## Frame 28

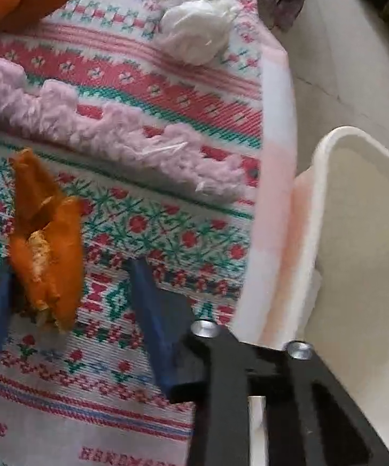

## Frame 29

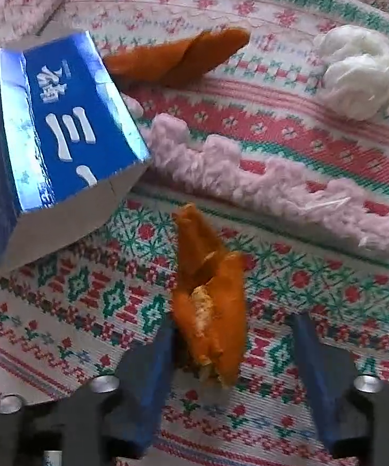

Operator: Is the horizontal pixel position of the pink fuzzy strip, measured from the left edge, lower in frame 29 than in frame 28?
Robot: no
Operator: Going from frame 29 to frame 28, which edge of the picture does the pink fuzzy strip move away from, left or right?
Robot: right
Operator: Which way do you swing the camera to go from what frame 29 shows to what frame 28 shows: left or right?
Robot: right
